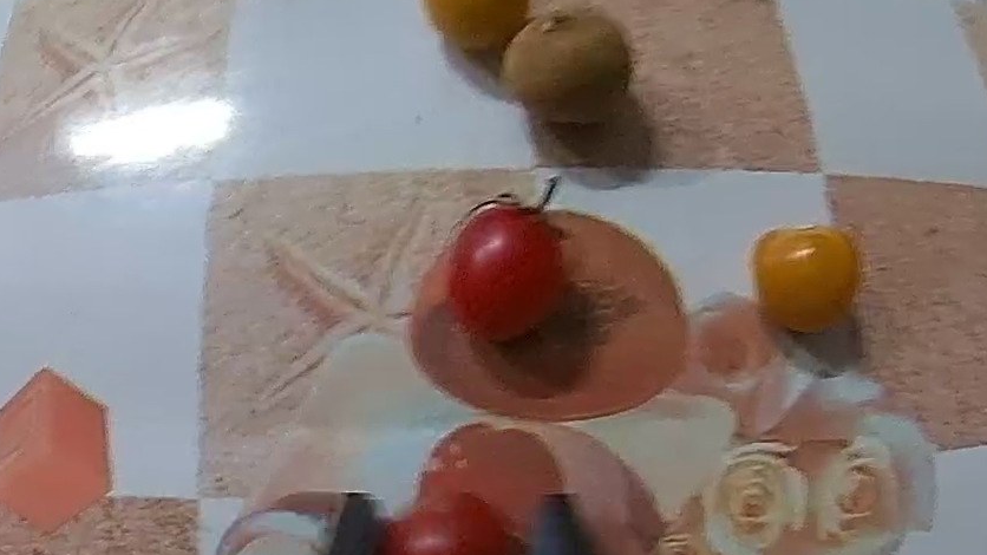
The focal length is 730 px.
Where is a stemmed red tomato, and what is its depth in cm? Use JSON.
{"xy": [507, 272], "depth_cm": 11.9}
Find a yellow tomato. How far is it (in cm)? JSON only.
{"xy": [804, 278], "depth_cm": 12.3}
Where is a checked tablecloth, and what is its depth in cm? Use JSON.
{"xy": [121, 255], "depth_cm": 13.8}
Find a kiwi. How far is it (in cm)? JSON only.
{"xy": [564, 66], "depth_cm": 12.7}
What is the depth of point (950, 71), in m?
0.15
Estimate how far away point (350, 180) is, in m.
0.14
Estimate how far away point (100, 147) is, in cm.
14.3
